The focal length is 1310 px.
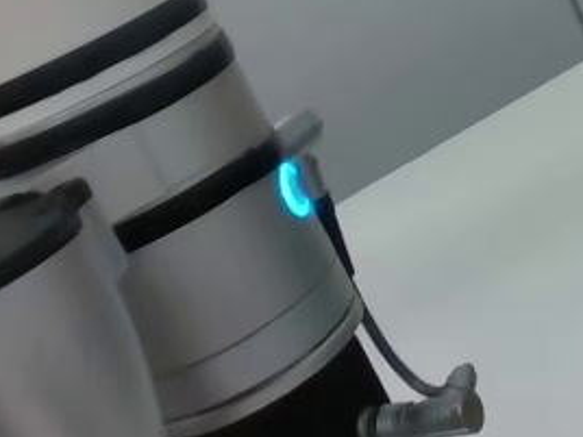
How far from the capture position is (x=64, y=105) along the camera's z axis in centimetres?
28.6

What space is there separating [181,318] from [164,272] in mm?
11

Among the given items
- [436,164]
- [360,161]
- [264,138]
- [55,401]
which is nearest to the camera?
[55,401]

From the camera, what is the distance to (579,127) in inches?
26.69

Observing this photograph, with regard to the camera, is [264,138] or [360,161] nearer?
[264,138]

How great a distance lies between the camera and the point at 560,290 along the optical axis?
0.560 metres

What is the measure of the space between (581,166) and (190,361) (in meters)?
0.381

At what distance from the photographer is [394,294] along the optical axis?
0.632m

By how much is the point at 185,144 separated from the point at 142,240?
0.023 m

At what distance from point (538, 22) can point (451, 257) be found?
0.265 m

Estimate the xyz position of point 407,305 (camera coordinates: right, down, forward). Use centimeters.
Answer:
(5.4, 4.1, 61.6)

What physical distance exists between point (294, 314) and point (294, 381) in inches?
0.60

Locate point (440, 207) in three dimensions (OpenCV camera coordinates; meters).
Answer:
(0.077, -0.005, 0.681)

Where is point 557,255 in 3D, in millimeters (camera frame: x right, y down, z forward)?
(119, 17, 584)

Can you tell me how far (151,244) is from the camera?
0.965 feet

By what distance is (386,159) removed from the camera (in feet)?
2.841

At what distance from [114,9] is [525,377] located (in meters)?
0.294

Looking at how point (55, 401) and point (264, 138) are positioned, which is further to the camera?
point (264, 138)

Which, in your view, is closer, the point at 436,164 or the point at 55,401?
the point at 55,401

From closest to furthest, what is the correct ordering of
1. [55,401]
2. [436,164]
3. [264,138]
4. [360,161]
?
1. [55,401]
2. [264,138]
3. [436,164]
4. [360,161]

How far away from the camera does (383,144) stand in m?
0.862

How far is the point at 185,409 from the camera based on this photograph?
12.13 inches

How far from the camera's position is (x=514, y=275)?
591 millimetres
